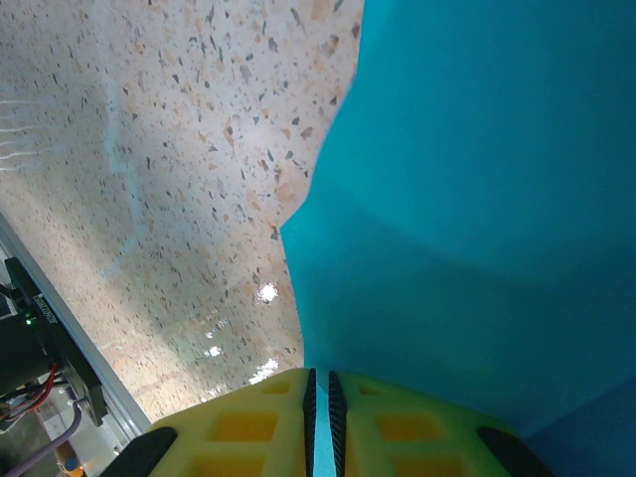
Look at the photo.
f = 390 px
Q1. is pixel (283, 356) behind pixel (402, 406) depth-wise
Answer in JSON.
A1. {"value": true}

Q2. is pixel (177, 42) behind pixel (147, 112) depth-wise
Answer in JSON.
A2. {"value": false}

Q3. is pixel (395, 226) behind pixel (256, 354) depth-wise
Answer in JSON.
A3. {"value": false}

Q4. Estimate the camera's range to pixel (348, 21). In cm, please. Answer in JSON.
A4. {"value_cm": 6.0}

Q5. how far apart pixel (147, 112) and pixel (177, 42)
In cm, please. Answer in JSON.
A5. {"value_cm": 2.8}

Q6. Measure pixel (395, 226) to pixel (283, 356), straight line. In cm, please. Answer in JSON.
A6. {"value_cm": 5.8}

